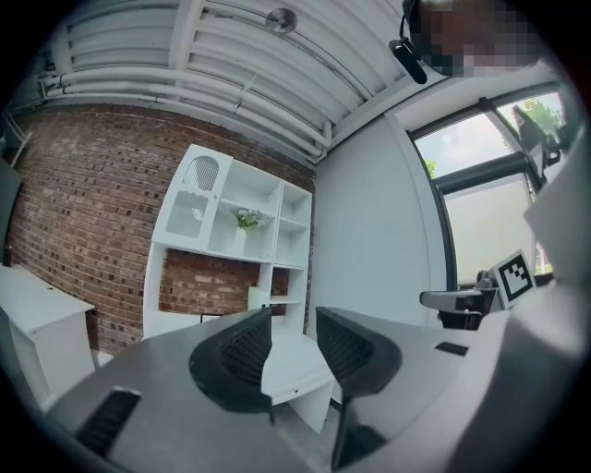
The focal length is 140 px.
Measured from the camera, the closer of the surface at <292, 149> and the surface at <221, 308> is the surface at <221, 308>.
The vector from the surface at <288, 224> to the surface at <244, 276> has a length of 0.569 meters.
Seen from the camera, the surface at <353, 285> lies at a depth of 1.079 meters.
